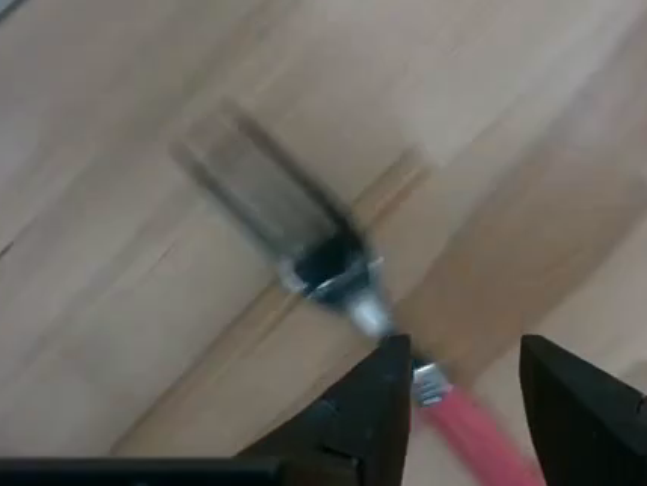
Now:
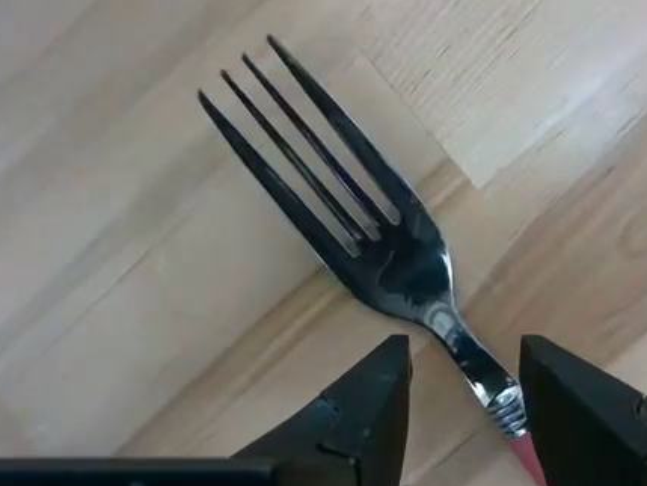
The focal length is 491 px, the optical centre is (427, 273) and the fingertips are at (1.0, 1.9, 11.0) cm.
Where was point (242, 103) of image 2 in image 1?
[217, 152]
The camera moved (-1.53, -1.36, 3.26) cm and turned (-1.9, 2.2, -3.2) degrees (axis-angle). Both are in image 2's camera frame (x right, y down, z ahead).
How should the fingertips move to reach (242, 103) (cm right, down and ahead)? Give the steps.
In image 1: (217, 152)
Lens distortion: too large to triangulate
Estimated depth ≈ 11.2 cm
Right of the camera = (x - centre x) * depth / focal length = (242 - 427) * 11.2 / 491 = -4.2 cm
Down from the camera = (y - centre y) * depth / focal length = (103 - 273) * 11.2 / 491 = -3.9 cm
From the fingertips = (right, down, depth) - fingertips = (-4.2, -3.9, 11.2) - (1.0, 1.9, 11.0) = (-5.2, -5.8, 0.2) cm
Between the fingers? no
